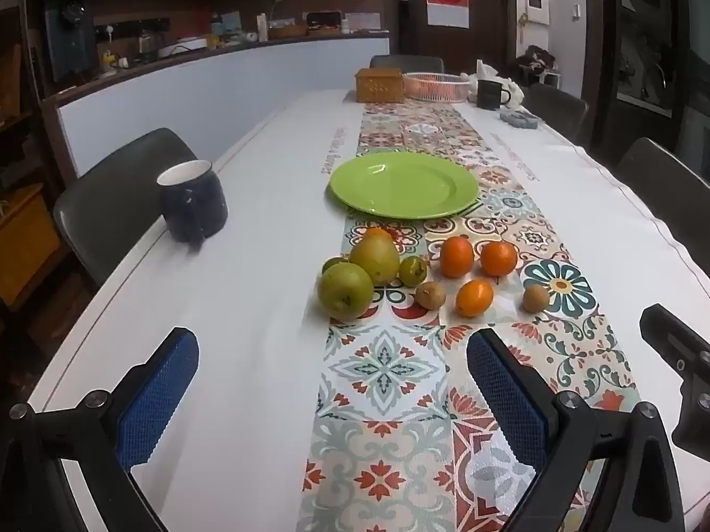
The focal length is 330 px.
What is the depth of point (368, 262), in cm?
29.5
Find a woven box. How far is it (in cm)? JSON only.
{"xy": [378, 85], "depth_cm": 97.3}
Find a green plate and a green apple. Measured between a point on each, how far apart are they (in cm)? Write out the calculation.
Green plate: pixel (402, 185), depth: about 48.5 cm
Green apple: pixel (346, 290), depth: about 26.6 cm
Difference across the image: about 15.6 cm
Depth difference = 48.5 - 26.6 = 21.9 cm
Total distance = sqrt(difference across the image^2 + depth difference^2) = sqrt(15.6^2 + 21.9^2) = 26.9 cm
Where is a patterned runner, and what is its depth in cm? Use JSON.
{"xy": [414, 477], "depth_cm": 16.7}
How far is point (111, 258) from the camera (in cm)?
40.0
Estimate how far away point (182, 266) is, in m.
0.367
